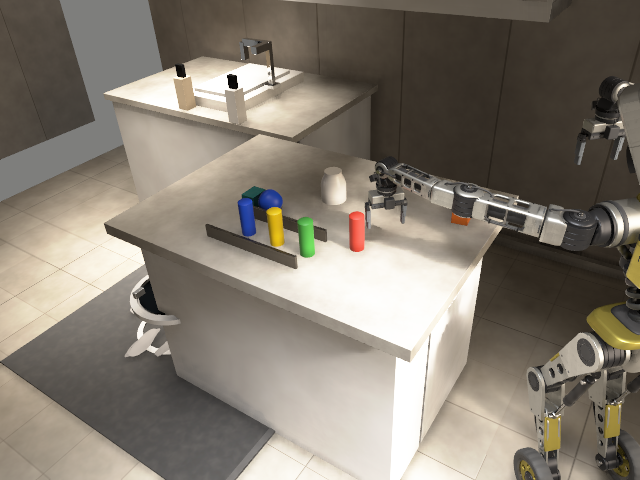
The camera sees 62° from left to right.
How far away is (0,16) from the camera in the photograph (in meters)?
4.481

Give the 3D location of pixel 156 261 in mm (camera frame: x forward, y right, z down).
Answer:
(2152, -655, 86)

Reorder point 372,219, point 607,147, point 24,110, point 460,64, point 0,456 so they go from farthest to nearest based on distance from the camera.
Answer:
1. point 24,110
2. point 460,64
3. point 607,147
4. point 0,456
5. point 372,219

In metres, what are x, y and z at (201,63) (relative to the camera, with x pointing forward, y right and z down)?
(3.843, -0.848, -1.263)

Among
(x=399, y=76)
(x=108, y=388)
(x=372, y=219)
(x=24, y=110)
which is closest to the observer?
(x=372, y=219)

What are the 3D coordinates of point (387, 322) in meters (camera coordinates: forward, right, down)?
(1.543, 0.194, 0.237)

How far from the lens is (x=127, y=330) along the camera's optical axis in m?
2.871

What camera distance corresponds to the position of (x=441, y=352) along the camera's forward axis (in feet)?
6.877

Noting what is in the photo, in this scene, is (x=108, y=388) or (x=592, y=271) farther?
(x=592, y=271)

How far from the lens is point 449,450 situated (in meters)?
2.210

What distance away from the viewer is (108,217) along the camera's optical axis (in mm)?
3885

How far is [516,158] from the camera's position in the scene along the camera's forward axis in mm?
3089

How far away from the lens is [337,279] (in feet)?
5.633

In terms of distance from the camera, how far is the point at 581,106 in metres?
2.757

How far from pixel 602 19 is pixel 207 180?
1.981 metres

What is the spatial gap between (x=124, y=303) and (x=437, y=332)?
1895 mm

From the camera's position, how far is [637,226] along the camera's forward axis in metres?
1.403

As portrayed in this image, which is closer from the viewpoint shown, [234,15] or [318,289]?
[318,289]

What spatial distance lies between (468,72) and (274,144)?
3.991 feet

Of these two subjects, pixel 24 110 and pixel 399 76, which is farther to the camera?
pixel 24 110

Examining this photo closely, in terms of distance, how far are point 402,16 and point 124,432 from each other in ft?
8.484

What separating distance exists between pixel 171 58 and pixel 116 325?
2346mm

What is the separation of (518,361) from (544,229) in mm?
1351
